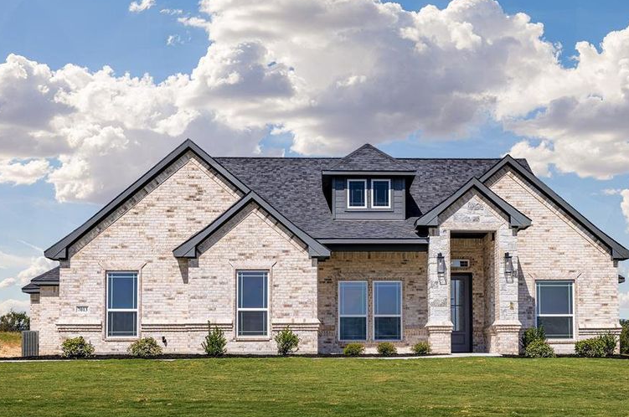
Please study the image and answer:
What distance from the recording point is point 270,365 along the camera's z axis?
2531cm

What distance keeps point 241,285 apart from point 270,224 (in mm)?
2269

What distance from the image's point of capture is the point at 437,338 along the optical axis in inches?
1189

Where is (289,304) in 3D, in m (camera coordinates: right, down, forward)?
(-0.84, 3.22, 29.80)

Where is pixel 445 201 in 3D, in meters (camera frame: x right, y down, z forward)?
(4.47, -0.24, 30.04)

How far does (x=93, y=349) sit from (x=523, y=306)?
1532 cm

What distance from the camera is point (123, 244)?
31.1 metres

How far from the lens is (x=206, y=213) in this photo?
3177 centimetres

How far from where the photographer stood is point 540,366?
85.1 ft

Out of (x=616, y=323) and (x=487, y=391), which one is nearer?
(x=487, y=391)

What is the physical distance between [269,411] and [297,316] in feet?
37.3

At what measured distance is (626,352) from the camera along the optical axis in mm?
39424

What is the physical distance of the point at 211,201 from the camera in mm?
31858

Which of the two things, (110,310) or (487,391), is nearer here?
(487,391)

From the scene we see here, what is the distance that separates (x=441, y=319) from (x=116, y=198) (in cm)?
1205

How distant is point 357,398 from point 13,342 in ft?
98.0

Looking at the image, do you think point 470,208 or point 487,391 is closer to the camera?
point 487,391

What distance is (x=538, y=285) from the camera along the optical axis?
32599mm

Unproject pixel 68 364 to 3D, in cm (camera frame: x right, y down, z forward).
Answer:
(-730, 463, 2642)

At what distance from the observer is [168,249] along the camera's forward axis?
31149mm

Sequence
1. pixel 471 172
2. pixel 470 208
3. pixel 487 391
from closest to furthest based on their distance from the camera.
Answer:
pixel 487 391 → pixel 470 208 → pixel 471 172

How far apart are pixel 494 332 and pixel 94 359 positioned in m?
13.4

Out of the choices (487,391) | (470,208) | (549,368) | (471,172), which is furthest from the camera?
(471,172)
